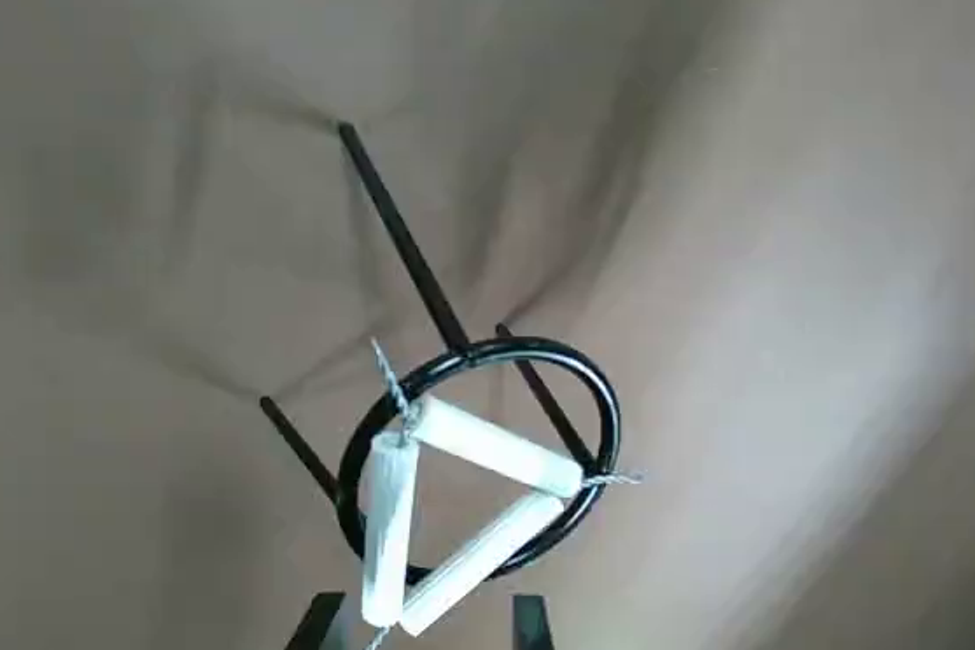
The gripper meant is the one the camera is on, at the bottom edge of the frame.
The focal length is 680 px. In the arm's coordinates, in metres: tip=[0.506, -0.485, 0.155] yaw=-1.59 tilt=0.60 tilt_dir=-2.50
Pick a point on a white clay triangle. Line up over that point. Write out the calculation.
White clay triangle: pixel (492, 565)
Where the gripper would land: (408, 574)
Gap right in the image ≈ 0.025 m
Gap up in the image ≈ -0.010 m
Image right, in the arm's axes = (cos(yaw), sin(yaw)) = (cos(-1.59), sin(-1.59)) = (-0.019, -1.000)
Image up, in the arm's axes = (-sin(yaw), cos(yaw)) = (1.000, -0.019)
Move = gap right * image right + gap up * image up = 0.025 * (-0.019, -1.000) + (-0.010) * (1.000, -0.019) = (-0.010, -0.025) m
New position = tip + move = (0.506, -0.485) + (-0.010, -0.025) = (0.496, -0.510) m
Length of the move = sqrt((-0.010)^2 + (-0.025)^2) = 0.027 m
Lined up already (within 0.02 m)? 0.027 >= 0.02, so no
